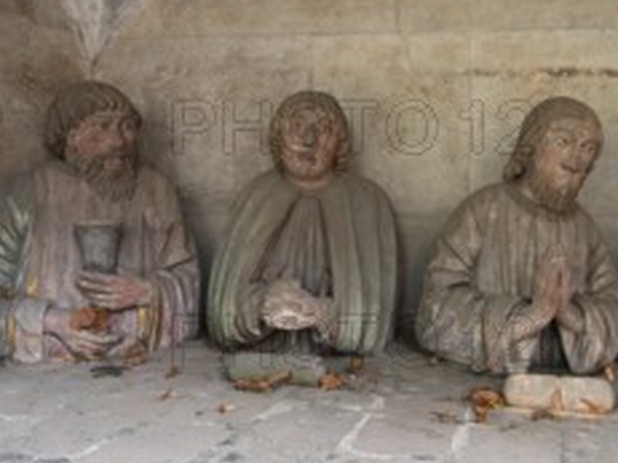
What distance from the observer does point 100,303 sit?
4383 millimetres

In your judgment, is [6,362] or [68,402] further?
[6,362]

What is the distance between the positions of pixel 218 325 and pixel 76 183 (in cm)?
120

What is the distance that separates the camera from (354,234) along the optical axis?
431cm

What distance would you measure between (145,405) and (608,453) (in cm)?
199

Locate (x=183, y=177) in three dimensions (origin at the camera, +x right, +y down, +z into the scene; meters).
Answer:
(-0.83, -0.38, 5.57)

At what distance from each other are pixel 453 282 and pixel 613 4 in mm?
2214

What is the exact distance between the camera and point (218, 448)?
9.77 feet

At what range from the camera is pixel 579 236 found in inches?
157

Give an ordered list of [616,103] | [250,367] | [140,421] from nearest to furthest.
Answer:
[140,421] < [250,367] < [616,103]

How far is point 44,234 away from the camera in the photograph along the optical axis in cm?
453

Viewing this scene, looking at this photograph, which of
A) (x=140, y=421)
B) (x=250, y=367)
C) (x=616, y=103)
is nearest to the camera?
(x=140, y=421)

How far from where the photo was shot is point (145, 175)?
4.79 meters

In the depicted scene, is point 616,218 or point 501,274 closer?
point 501,274

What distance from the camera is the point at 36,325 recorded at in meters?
4.34

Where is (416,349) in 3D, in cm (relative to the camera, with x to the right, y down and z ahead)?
(66, 70, 459)

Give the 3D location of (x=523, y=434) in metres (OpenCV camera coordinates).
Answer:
(0.86, 0.81, 2.99)

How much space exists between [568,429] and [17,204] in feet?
10.6

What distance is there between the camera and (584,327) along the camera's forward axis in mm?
3675

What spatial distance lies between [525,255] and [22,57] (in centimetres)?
347

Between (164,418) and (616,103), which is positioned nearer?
(164,418)

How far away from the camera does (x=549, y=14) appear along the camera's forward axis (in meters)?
4.80

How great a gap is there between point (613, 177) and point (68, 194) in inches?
130
